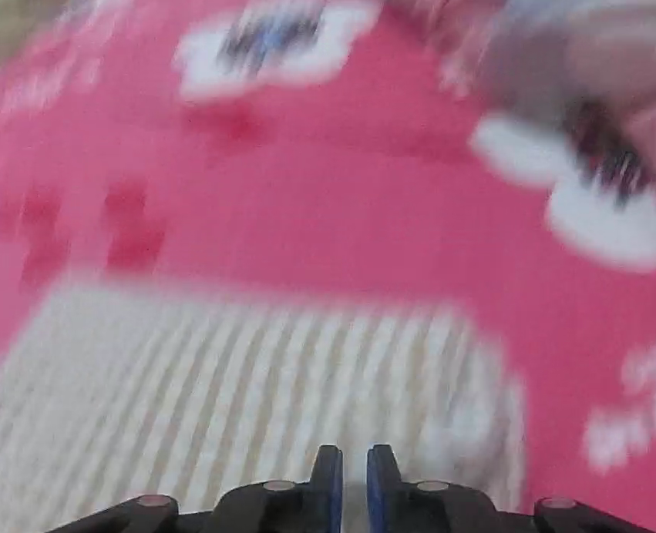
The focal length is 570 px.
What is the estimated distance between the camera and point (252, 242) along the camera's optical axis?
375mm

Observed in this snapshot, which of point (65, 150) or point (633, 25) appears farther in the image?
point (65, 150)

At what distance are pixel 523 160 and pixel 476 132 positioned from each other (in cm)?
4.7

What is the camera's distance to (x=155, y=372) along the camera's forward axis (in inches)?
9.85

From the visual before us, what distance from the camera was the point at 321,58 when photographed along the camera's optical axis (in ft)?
1.789

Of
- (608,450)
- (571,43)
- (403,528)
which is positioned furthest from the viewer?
(571,43)

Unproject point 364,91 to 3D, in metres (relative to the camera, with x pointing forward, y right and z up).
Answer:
(0.483, 0.030, 0.153)

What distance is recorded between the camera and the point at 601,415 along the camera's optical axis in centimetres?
24.5

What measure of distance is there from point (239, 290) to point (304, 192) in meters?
0.094

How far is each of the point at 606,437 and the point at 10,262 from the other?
0.440m

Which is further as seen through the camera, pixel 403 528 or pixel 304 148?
pixel 304 148

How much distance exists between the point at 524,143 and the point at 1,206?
0.460 meters

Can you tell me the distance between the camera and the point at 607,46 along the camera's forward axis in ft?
0.992

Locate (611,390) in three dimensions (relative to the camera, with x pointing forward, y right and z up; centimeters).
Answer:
(25.4, 14.0, -5.7)

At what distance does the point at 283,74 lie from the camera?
1.759 ft

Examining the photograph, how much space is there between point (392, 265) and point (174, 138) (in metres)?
0.258

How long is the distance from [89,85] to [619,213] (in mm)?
583

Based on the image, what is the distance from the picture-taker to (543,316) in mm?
292

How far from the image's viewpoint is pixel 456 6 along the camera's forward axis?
1.372 ft

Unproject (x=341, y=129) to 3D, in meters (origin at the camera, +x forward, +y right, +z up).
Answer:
(0.448, 0.010, 0.109)

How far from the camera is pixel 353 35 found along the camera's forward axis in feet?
1.864

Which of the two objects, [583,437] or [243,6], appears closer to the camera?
[583,437]

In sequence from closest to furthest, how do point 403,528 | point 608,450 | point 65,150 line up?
1. point 403,528
2. point 608,450
3. point 65,150
